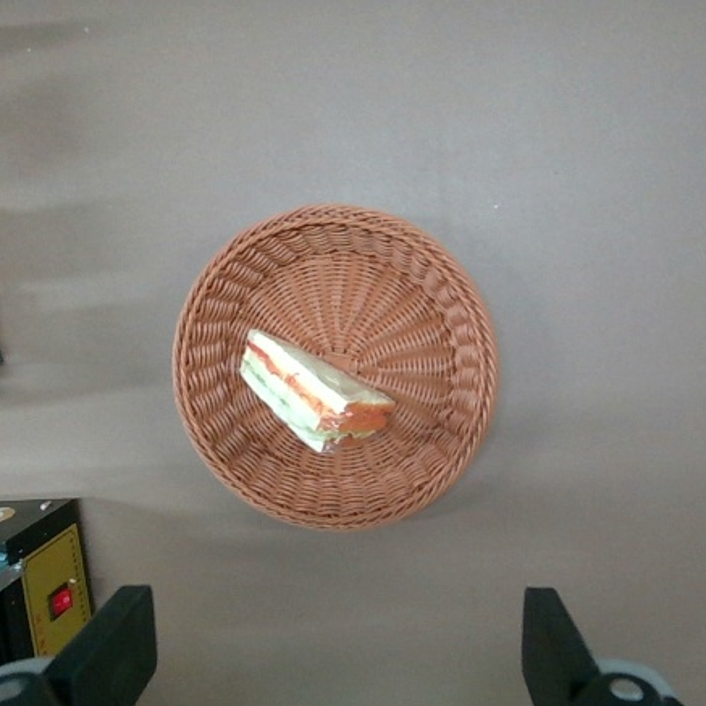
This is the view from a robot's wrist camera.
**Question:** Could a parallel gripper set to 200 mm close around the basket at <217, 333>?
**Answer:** Nope

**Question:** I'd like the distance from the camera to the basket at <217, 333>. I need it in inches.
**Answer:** 23.2 in

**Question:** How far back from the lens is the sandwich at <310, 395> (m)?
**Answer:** 0.512 m

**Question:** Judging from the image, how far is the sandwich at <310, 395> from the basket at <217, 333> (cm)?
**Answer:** 13.8 cm

